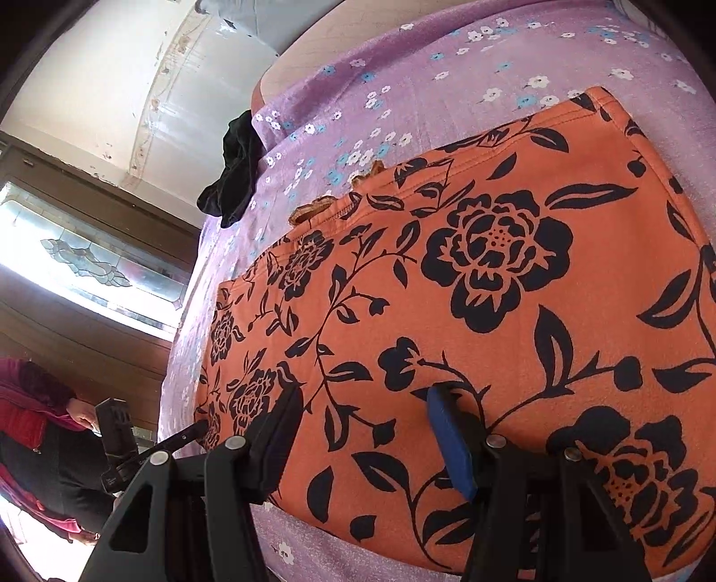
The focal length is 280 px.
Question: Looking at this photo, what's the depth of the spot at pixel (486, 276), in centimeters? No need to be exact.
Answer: 12 centimeters

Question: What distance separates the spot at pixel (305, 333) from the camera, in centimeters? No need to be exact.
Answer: 19 centimeters

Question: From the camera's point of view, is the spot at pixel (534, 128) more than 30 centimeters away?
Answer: no

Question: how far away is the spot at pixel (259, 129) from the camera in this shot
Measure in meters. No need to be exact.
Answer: 0.51 meters

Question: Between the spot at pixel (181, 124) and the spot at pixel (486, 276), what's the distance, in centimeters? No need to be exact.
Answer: 168 centimeters

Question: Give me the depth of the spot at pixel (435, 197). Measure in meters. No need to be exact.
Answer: 0.16 meters

